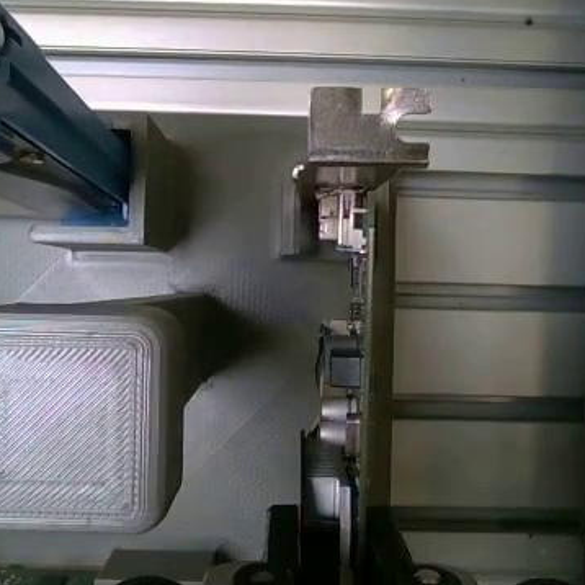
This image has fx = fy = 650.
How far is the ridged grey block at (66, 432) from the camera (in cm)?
8.1
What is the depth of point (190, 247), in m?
0.221
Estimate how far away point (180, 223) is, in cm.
22.1
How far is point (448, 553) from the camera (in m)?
0.225
